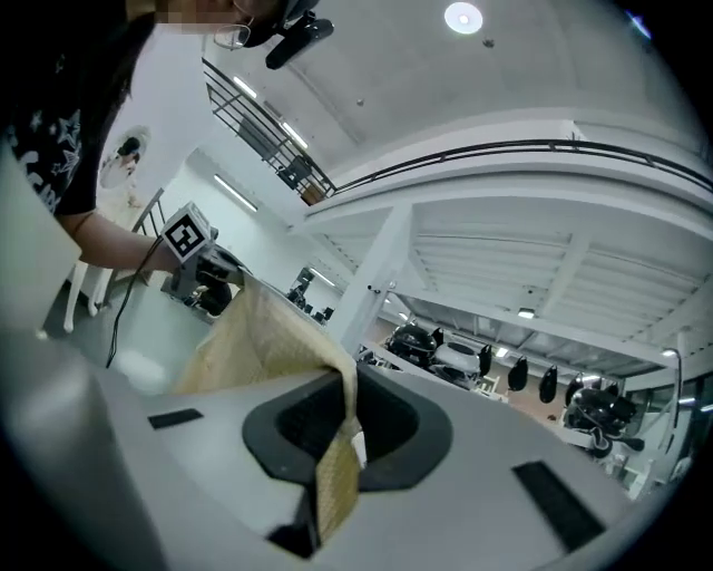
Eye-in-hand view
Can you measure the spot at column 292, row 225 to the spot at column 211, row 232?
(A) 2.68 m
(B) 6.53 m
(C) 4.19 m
(C) 4.19 m
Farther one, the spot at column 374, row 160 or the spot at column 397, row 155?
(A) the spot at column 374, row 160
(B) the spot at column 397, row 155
(A) the spot at column 374, row 160
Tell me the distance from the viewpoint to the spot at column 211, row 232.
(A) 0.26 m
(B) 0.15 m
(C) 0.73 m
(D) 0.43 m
(A) 0.26 m
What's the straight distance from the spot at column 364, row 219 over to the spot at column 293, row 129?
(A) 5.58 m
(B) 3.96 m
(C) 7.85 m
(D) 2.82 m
(A) 5.58 m
